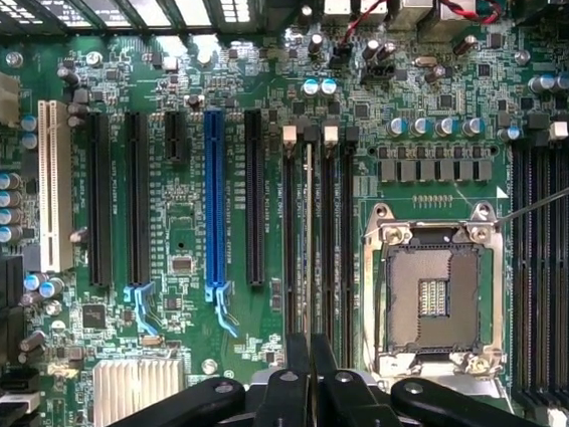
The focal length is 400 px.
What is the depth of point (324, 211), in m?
0.211
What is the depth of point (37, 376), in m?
0.209
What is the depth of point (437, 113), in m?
0.212
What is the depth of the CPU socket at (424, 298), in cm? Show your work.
Actual span ≈ 7.8 cm
Opposite edges: (361, 298), (503, 298)
Span in pixels = 503 − 361 = 142 px
Depth = focal length × actual span / span in pixels = 400 × 7.8 / 142 = 22.0 cm
